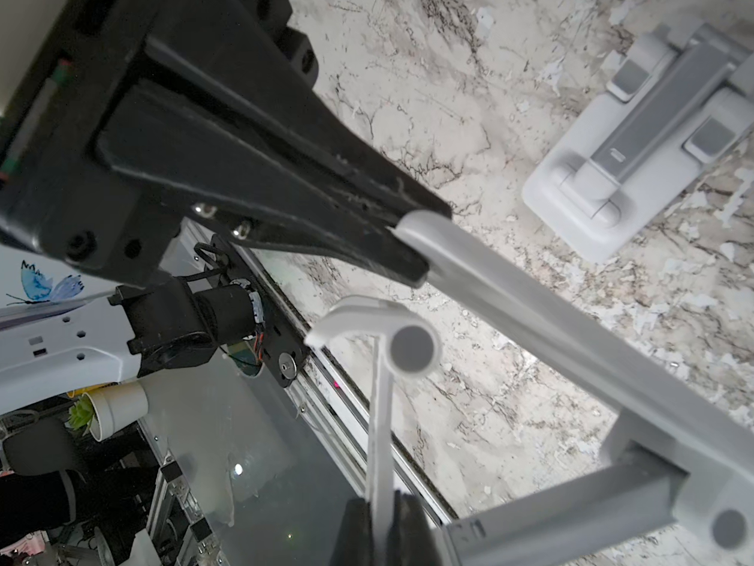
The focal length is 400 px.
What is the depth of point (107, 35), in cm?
8.8
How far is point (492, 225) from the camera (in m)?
0.292
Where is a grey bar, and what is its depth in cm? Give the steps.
Location: (702, 66)
Edge pixels: (647, 94), (678, 124)
Size in the image = √((678 - 647)² + (124 - 94)²) = 43 px
True size ≈ 2.1 cm
Distance = focal length · true size / size in the image = 400 · 2.1 / 43 = 19.5 cm
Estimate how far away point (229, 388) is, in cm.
58.3
